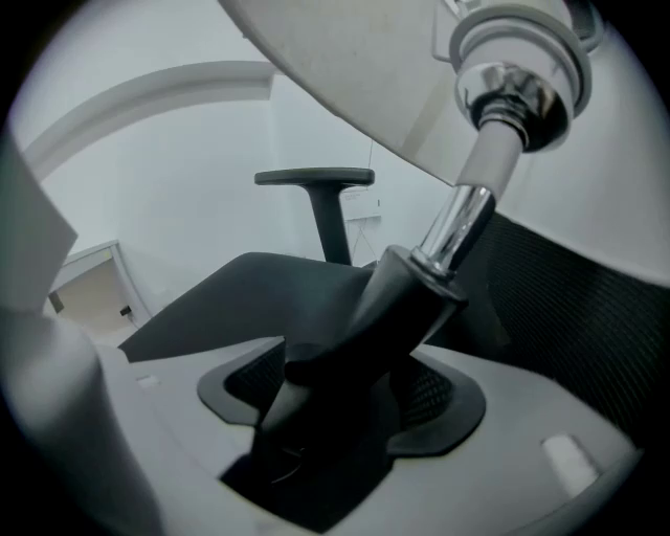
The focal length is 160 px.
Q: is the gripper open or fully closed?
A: it's not fully closed, there's a gap between the two jaws with a thick black piece in it.
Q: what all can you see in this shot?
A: there's a black office chair with an armrest, a black, chrome and white pole-like object, a big pale rounded panel, white walls and the gripper's jaws.
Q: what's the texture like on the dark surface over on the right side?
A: fine ribbed mesh
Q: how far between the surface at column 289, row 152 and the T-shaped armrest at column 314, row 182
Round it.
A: 29 inches
